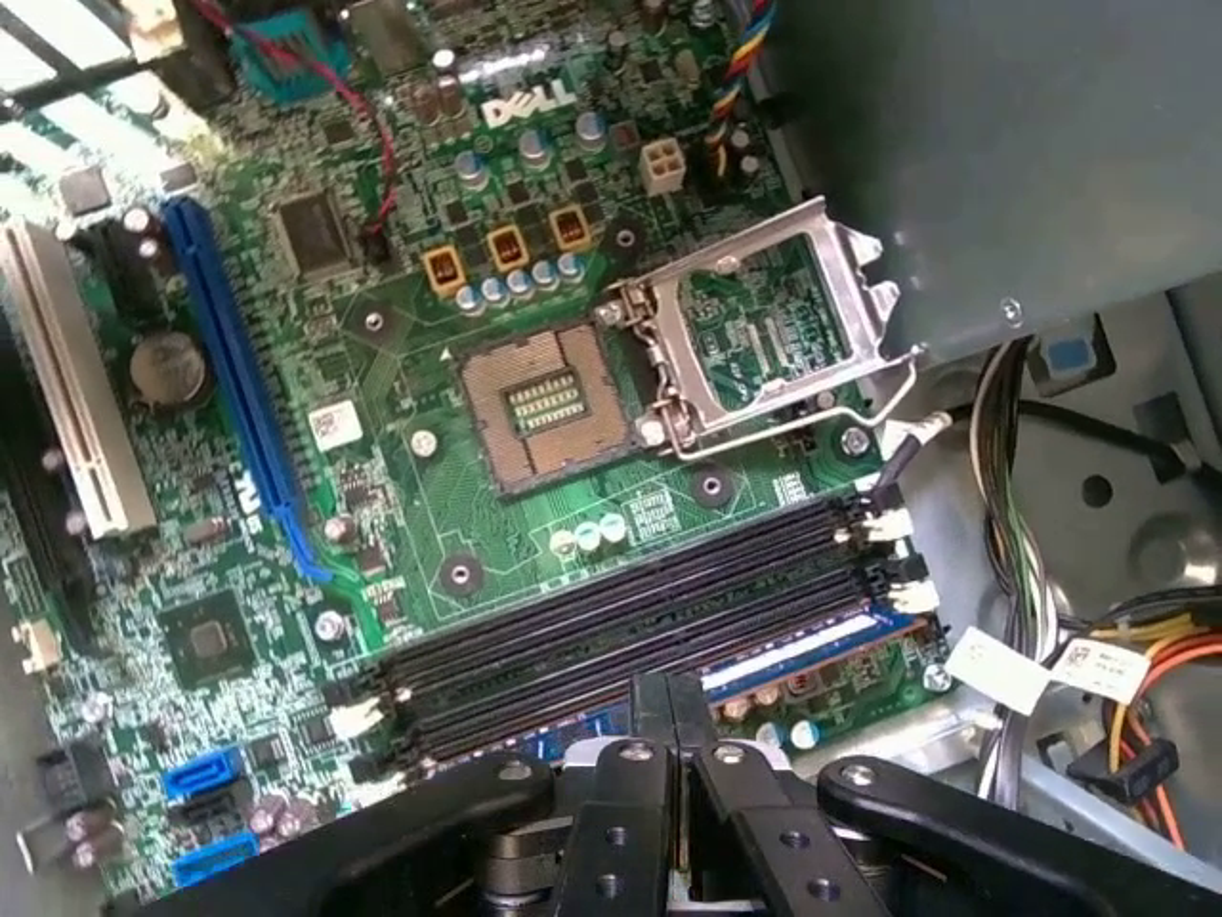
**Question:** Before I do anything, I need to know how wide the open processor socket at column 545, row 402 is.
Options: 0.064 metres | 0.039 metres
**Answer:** 0.039 metres

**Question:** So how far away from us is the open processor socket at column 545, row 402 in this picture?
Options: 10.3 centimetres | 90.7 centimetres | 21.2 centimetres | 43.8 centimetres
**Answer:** 21.2 centimetres

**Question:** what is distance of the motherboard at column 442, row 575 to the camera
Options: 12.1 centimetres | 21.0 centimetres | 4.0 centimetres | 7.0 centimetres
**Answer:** 21.0 centimetres

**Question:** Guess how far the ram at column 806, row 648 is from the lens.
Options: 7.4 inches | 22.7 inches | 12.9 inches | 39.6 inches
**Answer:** 7.4 inches

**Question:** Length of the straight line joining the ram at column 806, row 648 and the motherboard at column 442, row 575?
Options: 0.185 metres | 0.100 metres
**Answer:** 0.100 metres

